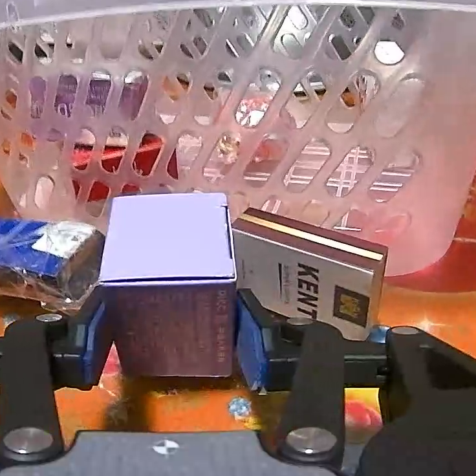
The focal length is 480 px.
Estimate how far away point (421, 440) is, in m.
0.051
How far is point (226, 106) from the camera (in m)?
0.167
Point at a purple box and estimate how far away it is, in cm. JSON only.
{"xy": [169, 267], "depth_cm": 11.8}
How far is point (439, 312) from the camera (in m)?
0.166
